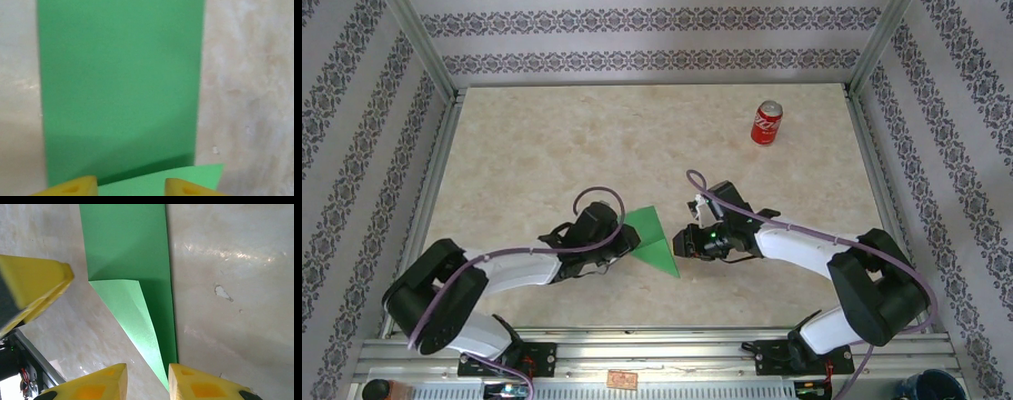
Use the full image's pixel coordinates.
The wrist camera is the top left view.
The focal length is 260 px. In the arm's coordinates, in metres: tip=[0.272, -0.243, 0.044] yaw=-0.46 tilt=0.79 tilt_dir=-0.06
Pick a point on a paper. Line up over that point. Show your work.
Paper: at (120, 69)
Going straight down, the gripper lands at: (84, 163)
Offset right in the picture: about 0.021 m
Offset up in the picture: about 0.042 m
Picture right, in the arm's axes = (cos(yaw), sin(yaw)) = (cos(-0.46), sin(-0.46)) = (0.896, -0.444)
Picture up, in the arm's axes = (-sin(yaw), cos(yaw)) = (0.444, 0.896)
Move = offset right * picture right + offset up * picture up = 0.021 * (0.896, -0.444) + 0.042 * (0.444, 0.896) = (0.037, 0.028) m
New position = tip + move = (0.272, -0.243) + (0.037, 0.028) = (0.309, -0.215) m
Length of the move = sqrt(0.037^2 + 0.028^2) = 0.046 m
Already lined up (within 0.02 m)? 0.046 >= 0.02, so no
